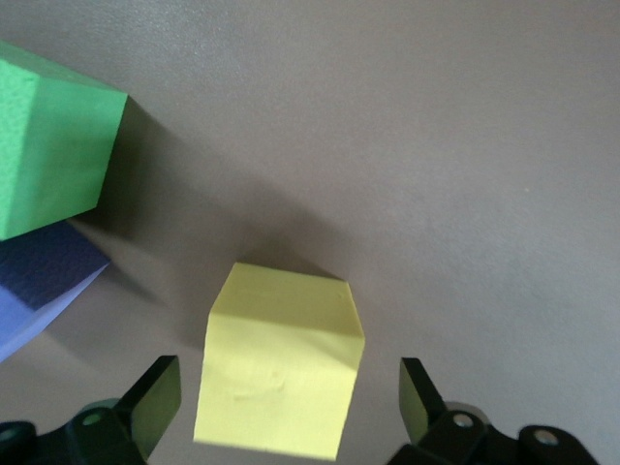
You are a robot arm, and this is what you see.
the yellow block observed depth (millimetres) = 147
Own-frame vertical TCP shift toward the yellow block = up
